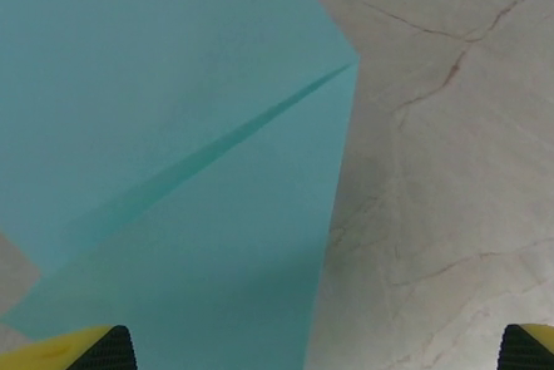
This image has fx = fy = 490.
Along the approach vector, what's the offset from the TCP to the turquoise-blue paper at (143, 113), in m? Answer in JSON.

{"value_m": 0.078}

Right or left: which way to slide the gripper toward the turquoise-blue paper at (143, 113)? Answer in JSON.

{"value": "left"}

